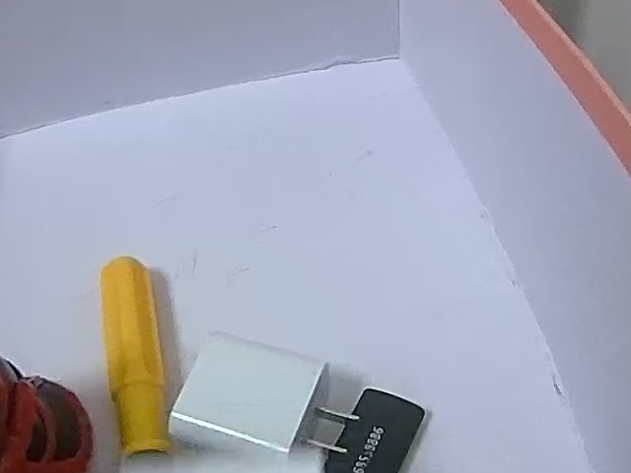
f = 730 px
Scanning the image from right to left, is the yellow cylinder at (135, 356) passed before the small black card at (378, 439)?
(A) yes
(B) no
(B) no

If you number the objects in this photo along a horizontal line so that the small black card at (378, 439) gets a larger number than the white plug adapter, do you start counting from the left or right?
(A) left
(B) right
(A) left

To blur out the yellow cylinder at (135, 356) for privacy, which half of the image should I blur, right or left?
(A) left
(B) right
(A) left

